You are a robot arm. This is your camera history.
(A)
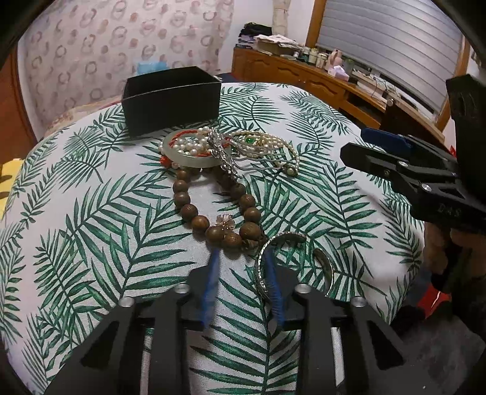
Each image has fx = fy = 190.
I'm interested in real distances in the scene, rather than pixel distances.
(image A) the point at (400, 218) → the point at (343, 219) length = 11.3 cm
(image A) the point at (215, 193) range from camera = 16.4 cm
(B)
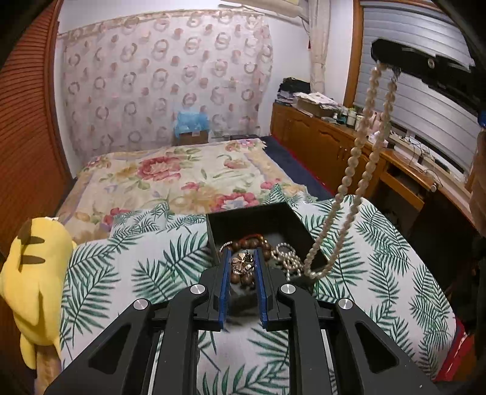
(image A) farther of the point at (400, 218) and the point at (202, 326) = the point at (400, 218)
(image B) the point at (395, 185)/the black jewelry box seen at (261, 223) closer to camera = the black jewelry box seen at (261, 223)
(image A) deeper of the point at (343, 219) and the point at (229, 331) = the point at (343, 219)
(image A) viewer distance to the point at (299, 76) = 121.3 cm
